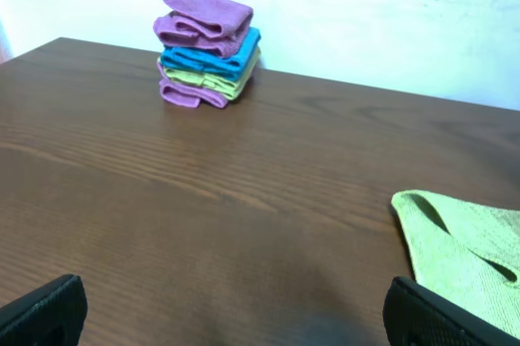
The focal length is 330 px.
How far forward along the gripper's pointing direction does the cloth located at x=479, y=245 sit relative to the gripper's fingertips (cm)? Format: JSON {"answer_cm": 17.7}
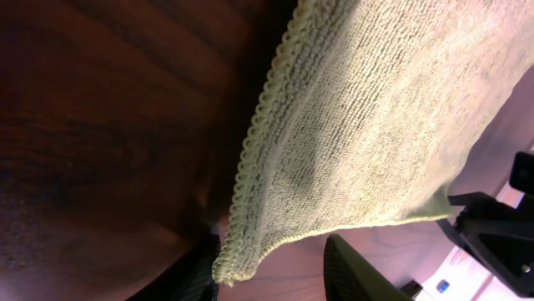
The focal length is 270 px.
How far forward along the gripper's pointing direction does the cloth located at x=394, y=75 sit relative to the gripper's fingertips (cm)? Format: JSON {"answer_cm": 4.1}
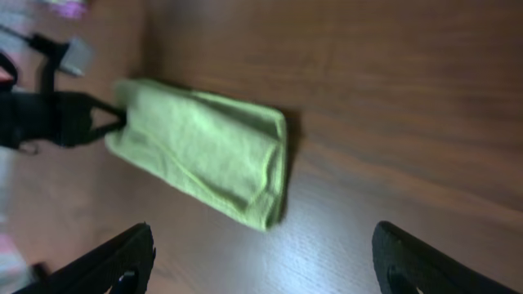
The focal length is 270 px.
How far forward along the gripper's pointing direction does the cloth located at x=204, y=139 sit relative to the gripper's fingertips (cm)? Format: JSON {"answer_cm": 20.4}
